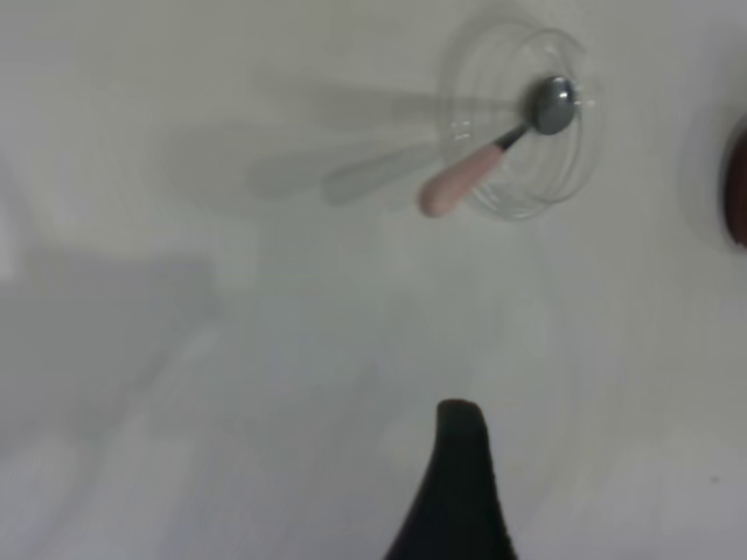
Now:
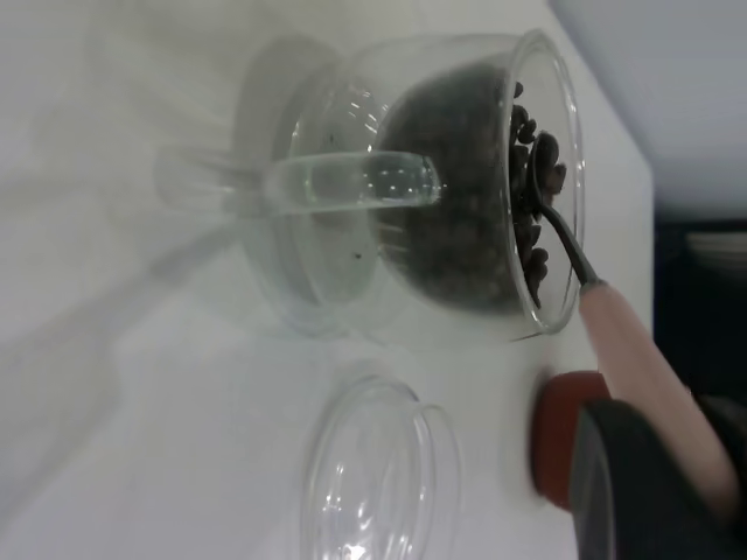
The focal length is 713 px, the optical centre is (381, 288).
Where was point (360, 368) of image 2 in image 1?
[506, 15]
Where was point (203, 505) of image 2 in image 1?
[352, 59]
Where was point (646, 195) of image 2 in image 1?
out of view
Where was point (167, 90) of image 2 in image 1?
out of view
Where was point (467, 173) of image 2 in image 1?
out of view
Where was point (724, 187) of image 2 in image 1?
out of view
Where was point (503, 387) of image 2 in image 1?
[693, 110]
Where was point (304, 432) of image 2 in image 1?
[445, 45]
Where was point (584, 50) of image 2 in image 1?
out of view
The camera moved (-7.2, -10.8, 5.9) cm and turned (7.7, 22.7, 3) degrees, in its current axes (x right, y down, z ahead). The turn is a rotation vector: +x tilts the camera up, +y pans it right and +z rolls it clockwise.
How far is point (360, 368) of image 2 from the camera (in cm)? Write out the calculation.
In image 1: (506, 15)
Lens distortion: small
With the camera's turn undone = (506, 15) rotated by (-7.7, -22.7, -3) degrees = (208, 120)
Shift in y = 120 - 368 = -248 px
Pixels from centre = 120 - 288 = -168 px
Depth = (focal length * move down - pixels from centre * move ahead) / shift = (713 * (-10.8) - (-168) * 5.9) / (-248) = (-7700.4 - (-991.2)) / (-248) = -6709.2 / (-248) = 27.1 cm
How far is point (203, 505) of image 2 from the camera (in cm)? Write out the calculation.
In image 1: (352, 59)
Lens distortion: small
With the camera's turn undone = (352, 59) rotated by (-7.7, -22.7, -3) degrees = (44, 154)
Shift in y = 154 - 505 = -351 px
Pixels from centre = 154 - 288 = -134 px
Depth = (focal length * move down - pixels from centre * move ahead) / shift = (713 * (-10.8) - (-134) * 5.9) / (-351) = (-7700.4 - (-790.6)) / (-351) = -6909.8 / (-351) = 19.7 cm
